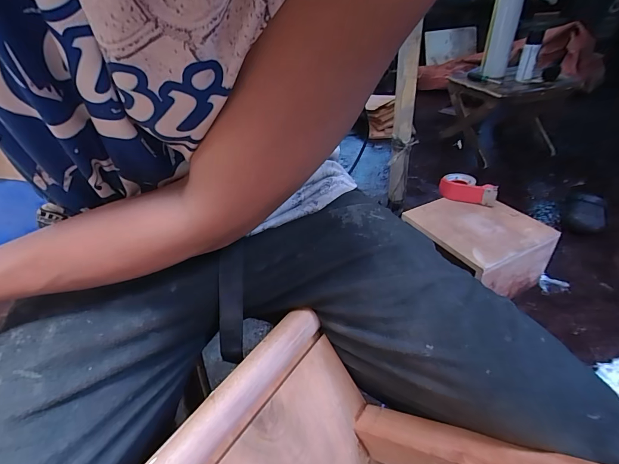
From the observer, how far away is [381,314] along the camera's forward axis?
0.324 metres

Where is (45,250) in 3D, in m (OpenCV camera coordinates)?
(-0.216, 0.015, 0.279)

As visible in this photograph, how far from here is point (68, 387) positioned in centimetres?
28.5

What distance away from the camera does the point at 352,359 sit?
0.365 meters

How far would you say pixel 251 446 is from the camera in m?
0.300

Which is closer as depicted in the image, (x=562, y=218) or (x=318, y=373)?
(x=318, y=373)

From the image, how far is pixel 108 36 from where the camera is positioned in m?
0.173

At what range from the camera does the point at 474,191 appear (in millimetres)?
1143

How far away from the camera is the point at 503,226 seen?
1016 millimetres

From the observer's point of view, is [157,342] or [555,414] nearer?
[555,414]

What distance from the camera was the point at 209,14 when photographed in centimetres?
16.8

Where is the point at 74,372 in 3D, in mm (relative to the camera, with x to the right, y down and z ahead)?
(-202, 121, 293)

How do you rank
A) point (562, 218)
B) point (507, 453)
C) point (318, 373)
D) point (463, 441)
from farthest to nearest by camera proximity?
1. point (562, 218)
2. point (318, 373)
3. point (463, 441)
4. point (507, 453)

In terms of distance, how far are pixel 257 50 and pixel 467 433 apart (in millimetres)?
351

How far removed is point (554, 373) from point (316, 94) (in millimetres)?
282

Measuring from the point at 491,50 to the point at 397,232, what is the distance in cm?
207.7

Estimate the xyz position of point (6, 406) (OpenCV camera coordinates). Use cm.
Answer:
(-23.6, 13.6, 26.5)

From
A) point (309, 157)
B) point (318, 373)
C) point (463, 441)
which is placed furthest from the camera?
point (318, 373)

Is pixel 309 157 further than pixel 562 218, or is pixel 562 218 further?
pixel 562 218

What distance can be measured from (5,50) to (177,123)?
0.310 feet

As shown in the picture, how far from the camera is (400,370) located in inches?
12.56

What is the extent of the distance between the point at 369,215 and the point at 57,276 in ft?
1.016
